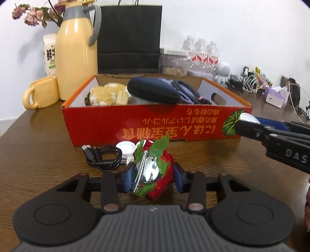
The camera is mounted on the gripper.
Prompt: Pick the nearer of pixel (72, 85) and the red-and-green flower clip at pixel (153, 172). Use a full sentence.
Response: Between pixel (72, 85) and the red-and-green flower clip at pixel (153, 172), the lens is nearest to the red-and-green flower clip at pixel (153, 172).

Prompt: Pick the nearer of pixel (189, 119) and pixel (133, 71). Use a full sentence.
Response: Between pixel (189, 119) and pixel (133, 71), the lens is nearest to pixel (189, 119).

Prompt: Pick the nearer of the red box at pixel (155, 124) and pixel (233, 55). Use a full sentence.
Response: Between the red box at pixel (155, 124) and pixel (233, 55), the lens is nearest to the red box at pixel (155, 124).

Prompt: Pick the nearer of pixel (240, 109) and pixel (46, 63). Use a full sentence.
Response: Between pixel (240, 109) and pixel (46, 63), the lens is nearest to pixel (240, 109).

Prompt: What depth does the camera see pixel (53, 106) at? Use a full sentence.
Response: Relative to the camera, pixel (53, 106) sits at a depth of 34.2 centimetres.

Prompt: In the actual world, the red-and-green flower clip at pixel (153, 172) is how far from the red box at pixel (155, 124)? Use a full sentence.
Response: The real-world distance between the red-and-green flower clip at pixel (153, 172) and the red box at pixel (155, 124) is approximately 9.3 centimetres.

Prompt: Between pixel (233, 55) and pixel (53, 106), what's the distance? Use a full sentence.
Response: Measured in 3D, the distance from pixel (233, 55) to pixel (53, 106) is 88.0 centimetres.

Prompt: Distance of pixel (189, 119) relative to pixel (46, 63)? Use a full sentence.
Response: Going straight from pixel (46, 63) to pixel (189, 119) covers 49.3 centimetres.

